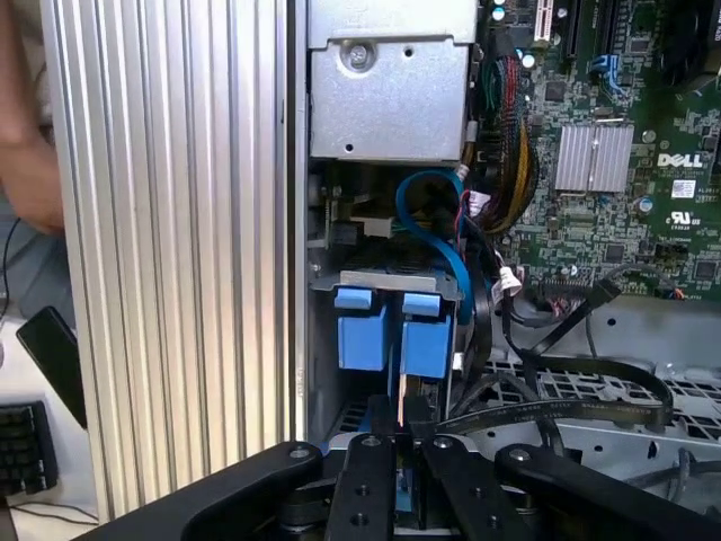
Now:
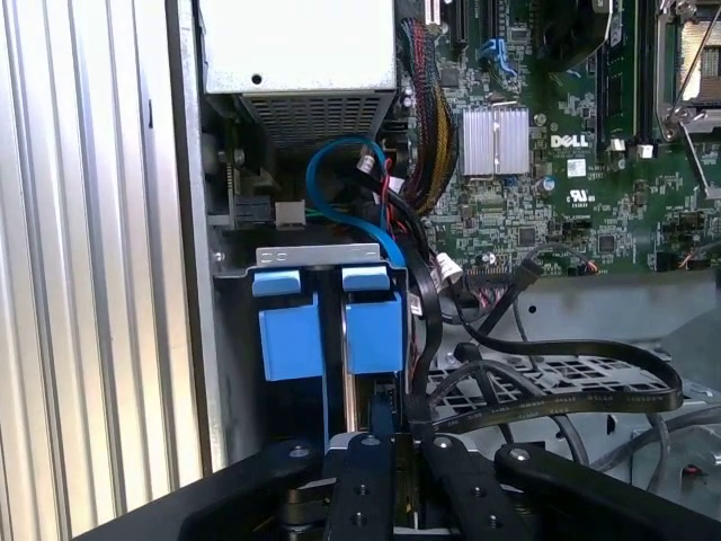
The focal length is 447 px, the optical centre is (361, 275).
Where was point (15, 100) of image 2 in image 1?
[185, 100]
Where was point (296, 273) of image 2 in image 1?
[369, 293]
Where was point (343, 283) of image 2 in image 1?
[403, 306]
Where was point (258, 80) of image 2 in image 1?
[350, 148]
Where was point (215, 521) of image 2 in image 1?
on the gripper
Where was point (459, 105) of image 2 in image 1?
[560, 119]
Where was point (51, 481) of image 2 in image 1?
[195, 391]
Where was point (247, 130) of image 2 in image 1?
[346, 168]
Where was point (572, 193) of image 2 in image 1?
[674, 214]
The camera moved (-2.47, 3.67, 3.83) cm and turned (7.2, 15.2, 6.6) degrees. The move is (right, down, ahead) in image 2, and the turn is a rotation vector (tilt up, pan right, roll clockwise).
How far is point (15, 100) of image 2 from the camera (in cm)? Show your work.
In image 1: (185, 100)
Lens distortion: small
With the camera's turn undone = (185, 100) rotated by (-7.2, -15.2, -6.6) degrees = (20, 171)
Disparity in y = 171 - 100 = 71 px
Pixels from centre = 171 - 275 = -104 px
Depth = (focal length × move down - pixels from centre × move ahead) / disparity = (447 × 3.67 - (-104) × 3.83) / 71 = (1640.49 - (-398.32)) / 71 = 2038.81 / 71 = 28.7 cm
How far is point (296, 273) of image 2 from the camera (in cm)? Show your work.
In image 1: (369, 293)
Lens distortion: small
With the camera's turn undone = (369, 293) rotated by (-7.2, -15.2, -6.6) degrees = (253, 357)
Disparity in y = 357 - 273 = 84 px
Pixels from centre = 357 - 275 = 82 px
Depth = (focal length × move down - pixels from centre × move ahead) / disparity = (447 × 3.67 - 82 × 3.83) / 84 = (1640.49 - 314.06) / 84 = 1326.43 / 84 = 15.8 cm
